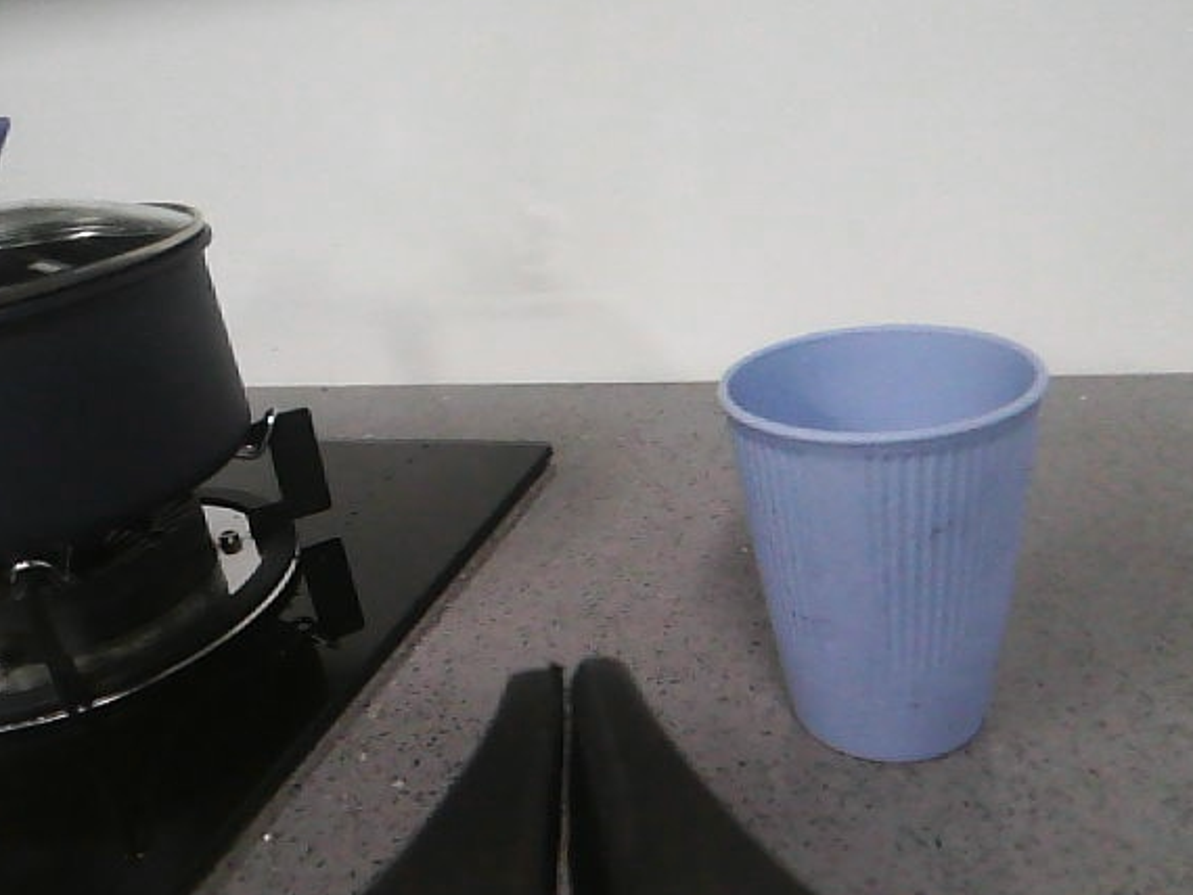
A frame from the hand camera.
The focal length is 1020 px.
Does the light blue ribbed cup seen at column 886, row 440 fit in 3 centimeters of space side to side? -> nope
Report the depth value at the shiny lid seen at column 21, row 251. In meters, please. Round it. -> 0.38 meters
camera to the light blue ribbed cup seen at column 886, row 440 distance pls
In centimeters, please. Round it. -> 23 centimeters
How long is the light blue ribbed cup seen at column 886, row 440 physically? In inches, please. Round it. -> 5 inches
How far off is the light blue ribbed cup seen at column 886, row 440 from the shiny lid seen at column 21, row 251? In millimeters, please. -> 315 millimeters
